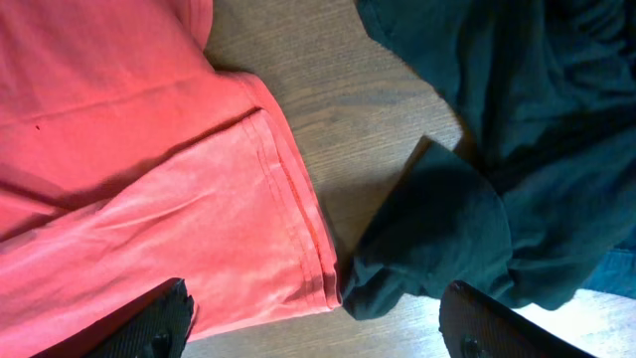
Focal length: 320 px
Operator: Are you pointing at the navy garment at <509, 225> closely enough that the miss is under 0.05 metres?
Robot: Nope
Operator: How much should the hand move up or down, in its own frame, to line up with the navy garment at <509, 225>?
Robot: Down 0.040 metres
